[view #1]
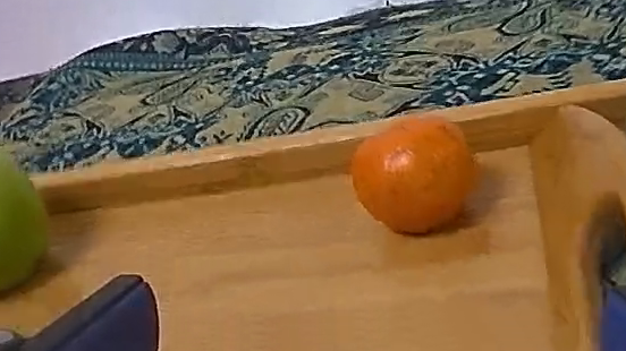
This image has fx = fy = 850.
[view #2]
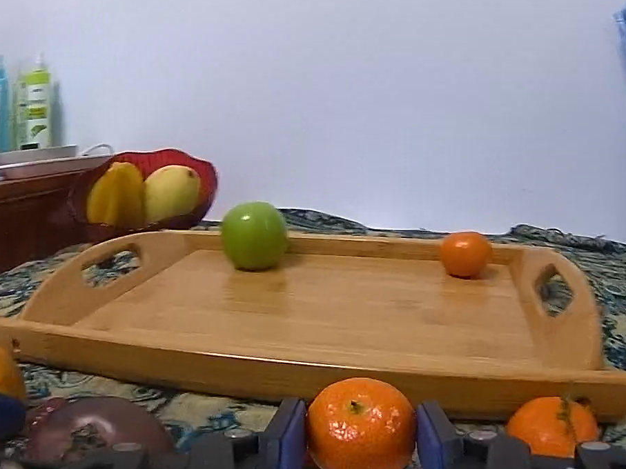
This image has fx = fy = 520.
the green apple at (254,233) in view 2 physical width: 2.2in
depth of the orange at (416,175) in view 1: 11.0in
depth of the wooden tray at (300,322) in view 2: 12.9in
